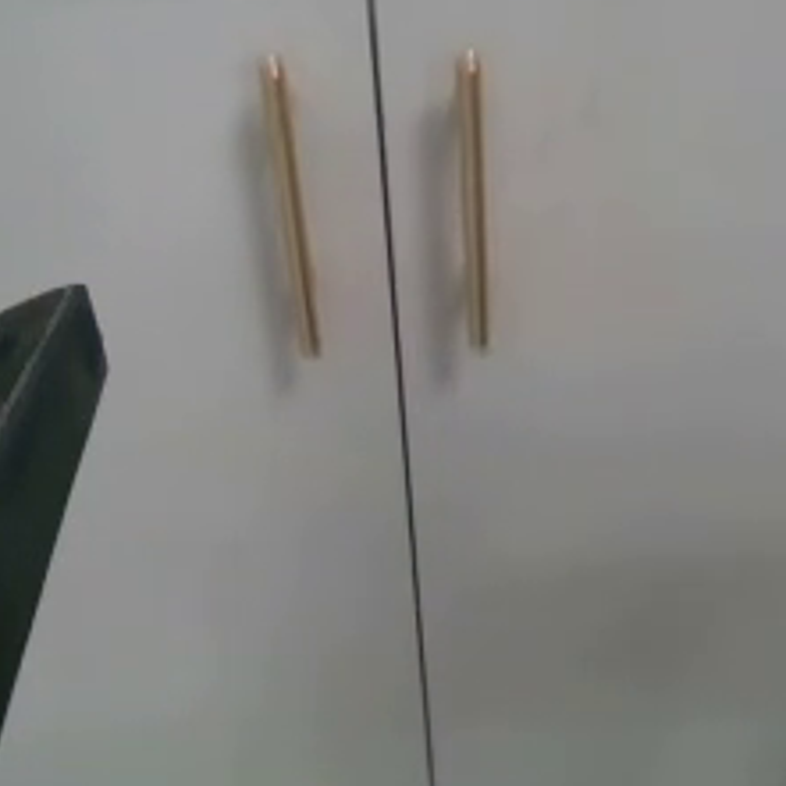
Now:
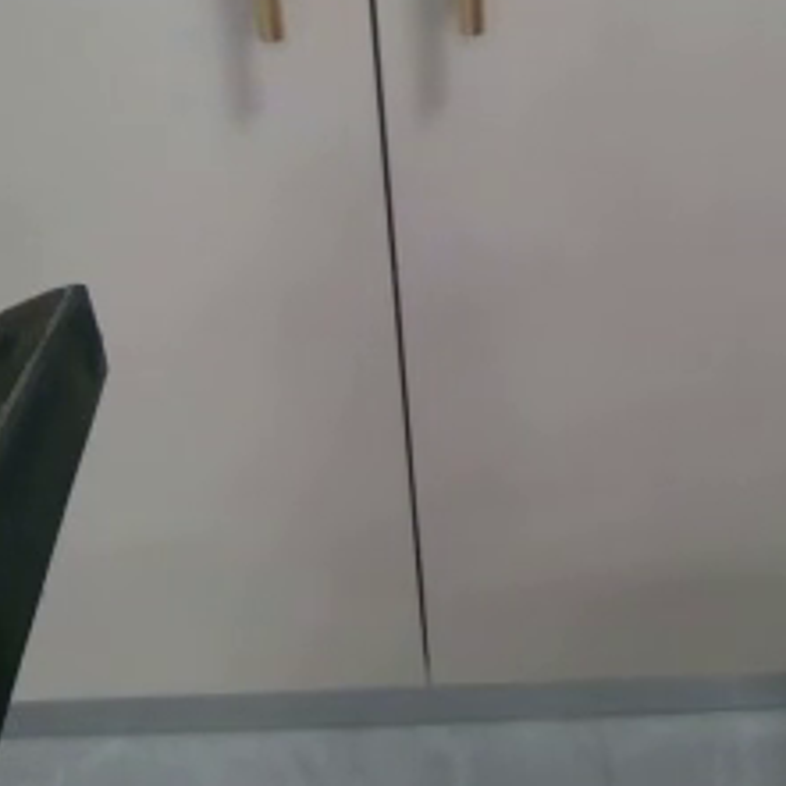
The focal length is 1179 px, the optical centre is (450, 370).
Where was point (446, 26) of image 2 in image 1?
[456, 326]
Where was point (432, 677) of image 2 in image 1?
out of view
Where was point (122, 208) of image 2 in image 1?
[175, 456]
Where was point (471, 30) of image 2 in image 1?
[477, 342]
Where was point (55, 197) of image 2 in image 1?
[117, 447]
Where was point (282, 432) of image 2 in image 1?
[309, 622]
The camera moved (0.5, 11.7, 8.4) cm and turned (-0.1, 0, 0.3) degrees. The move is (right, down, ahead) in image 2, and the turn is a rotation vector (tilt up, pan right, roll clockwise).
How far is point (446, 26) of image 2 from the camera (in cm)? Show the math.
Match in image 1: (456, 326)
Lens distortion: small
Corrected for the turn = (456, 326) rotated by (0.1, 0, -0.3) degrees = (456, 324)
Parallax in y = 324 − 26 = 298 px
Pixels from centre = 324 − 370 = -46 px
Depth = (focal length × move down − pixels from centre × move ahead) ÷ parallax = (1179 × 11.7 − (-46) × 8.4) ÷ 298 = (13794.3 − (-386.4)) ÷ 298 = 14180.7 ÷ 298 = 47.6 cm
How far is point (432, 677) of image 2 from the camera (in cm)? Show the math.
Match in image 1: out of view, so can't triangulate
Depth ≈ 74.8 cm
